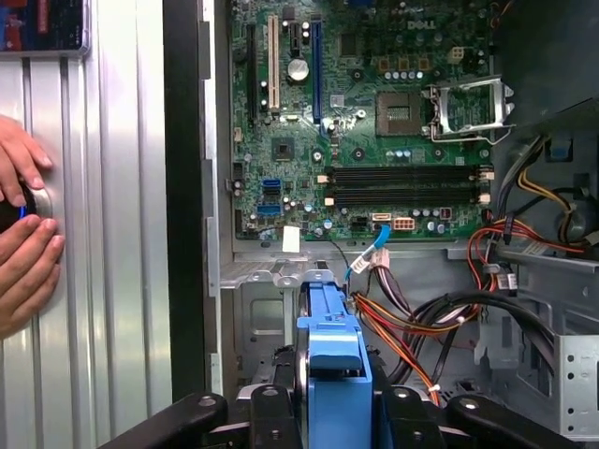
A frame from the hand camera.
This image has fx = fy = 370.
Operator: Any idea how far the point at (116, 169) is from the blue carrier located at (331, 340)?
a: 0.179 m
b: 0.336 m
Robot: b
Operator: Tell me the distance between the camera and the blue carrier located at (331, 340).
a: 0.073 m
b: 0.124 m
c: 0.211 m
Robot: b
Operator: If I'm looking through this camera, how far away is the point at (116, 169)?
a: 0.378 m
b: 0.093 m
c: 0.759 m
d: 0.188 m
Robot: a
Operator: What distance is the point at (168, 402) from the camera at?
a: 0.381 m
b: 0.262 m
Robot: a
